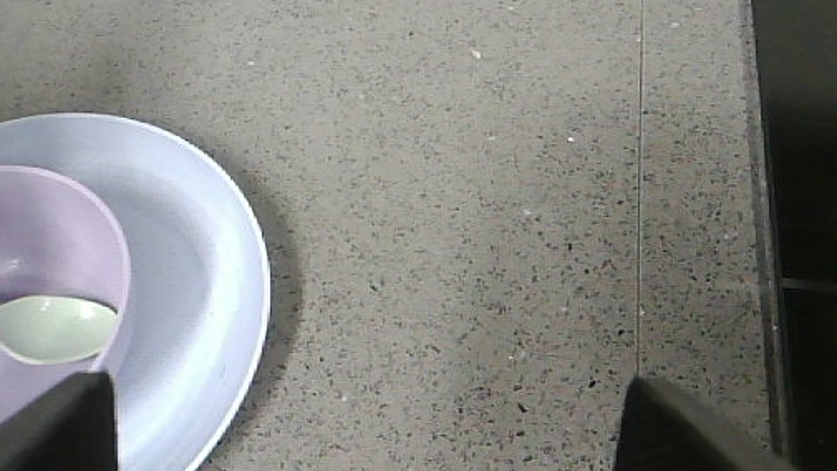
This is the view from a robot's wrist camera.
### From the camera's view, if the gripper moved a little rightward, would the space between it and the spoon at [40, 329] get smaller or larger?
larger

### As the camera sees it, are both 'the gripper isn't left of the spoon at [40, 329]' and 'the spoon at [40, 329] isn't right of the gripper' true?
yes

